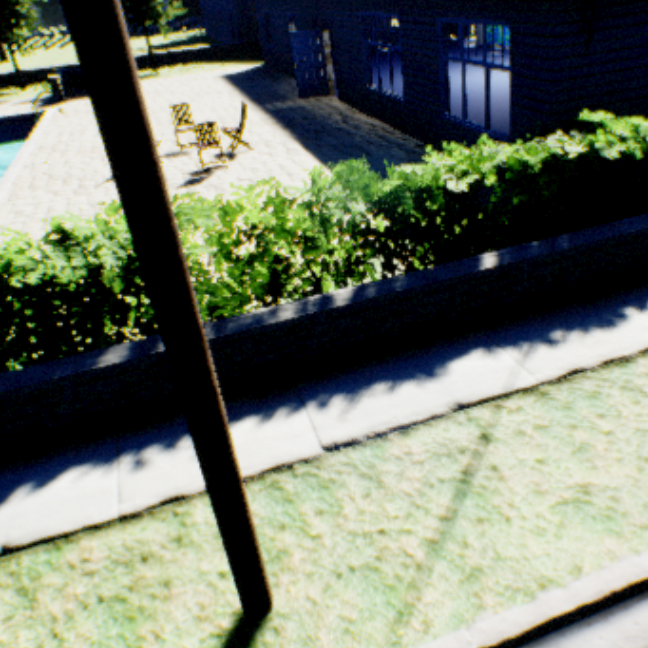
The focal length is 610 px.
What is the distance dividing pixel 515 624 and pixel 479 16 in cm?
1028

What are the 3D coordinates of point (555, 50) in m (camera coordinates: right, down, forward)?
(3.61, -4.25, 8.96)

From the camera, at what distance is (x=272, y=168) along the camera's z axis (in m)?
14.1

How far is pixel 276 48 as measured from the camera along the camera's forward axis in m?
27.8

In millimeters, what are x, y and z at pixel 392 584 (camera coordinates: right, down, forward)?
(494, 1796, 4283)

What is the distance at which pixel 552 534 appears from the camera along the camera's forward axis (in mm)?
4413

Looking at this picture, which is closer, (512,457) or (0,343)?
(512,457)

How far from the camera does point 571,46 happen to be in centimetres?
900

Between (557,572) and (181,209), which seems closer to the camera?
(557,572)

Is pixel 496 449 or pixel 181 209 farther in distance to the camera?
pixel 181 209

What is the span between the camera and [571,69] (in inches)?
361

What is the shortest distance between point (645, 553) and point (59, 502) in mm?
4678

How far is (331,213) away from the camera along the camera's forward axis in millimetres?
6669

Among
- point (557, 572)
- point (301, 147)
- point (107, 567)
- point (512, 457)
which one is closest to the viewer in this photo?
point (557, 572)

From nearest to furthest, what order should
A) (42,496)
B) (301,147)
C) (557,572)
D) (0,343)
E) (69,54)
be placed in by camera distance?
(557,572) → (42,496) → (0,343) → (301,147) → (69,54)

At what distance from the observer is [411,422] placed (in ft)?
18.7

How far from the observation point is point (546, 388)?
5828 millimetres

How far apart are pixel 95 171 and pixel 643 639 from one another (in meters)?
15.3

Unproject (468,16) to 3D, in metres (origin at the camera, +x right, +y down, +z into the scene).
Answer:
(2.76, -5.84, 11.05)

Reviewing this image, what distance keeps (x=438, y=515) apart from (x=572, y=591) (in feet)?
3.57

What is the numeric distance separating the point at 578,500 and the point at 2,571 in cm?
443

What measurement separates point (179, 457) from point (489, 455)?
110 inches

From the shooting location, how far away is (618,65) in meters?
9.37
